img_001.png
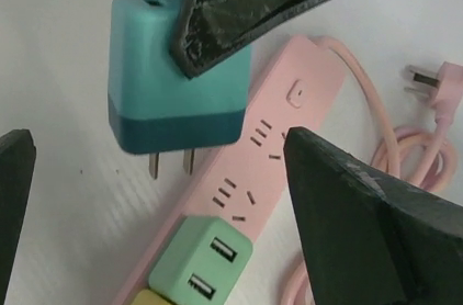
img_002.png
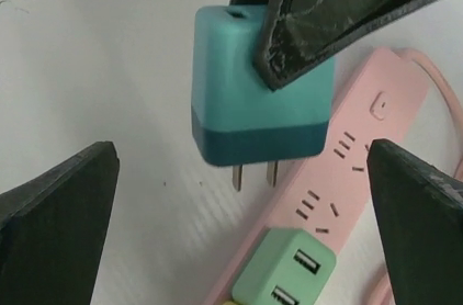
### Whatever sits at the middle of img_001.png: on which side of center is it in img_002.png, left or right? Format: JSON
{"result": "right"}

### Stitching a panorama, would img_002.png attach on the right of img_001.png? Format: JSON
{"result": "no"}

